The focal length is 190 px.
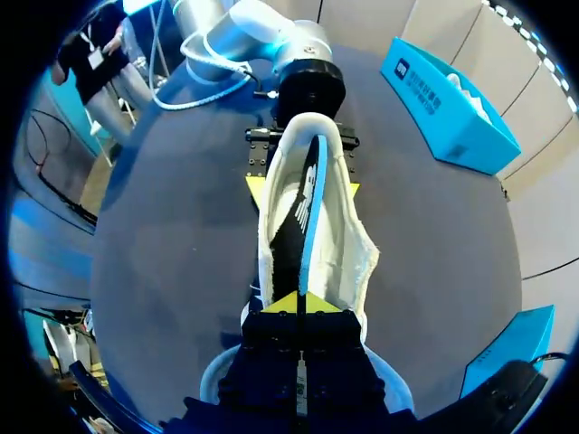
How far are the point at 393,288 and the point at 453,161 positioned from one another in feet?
1.010

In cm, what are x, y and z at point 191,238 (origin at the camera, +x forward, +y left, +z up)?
(20.3, 13.5, -1.9)

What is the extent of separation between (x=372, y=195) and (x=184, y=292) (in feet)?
0.890

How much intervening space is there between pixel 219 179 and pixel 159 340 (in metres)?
0.231

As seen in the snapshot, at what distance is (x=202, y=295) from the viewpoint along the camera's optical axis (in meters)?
0.183

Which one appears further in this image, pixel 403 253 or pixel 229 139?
pixel 229 139

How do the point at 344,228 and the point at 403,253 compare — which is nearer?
the point at 344,228

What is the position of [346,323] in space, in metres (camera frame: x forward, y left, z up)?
(0.078, -0.020, -0.047)

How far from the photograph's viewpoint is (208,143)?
253mm

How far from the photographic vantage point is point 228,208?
22.1 cm

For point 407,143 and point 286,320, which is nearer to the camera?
point 286,320

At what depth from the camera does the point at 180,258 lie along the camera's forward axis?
0.635ft

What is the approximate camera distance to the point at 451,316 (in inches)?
7.80

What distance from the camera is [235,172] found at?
0.786 ft

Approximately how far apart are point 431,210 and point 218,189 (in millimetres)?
318

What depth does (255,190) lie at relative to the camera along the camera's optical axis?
180 mm

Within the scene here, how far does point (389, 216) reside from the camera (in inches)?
9.48
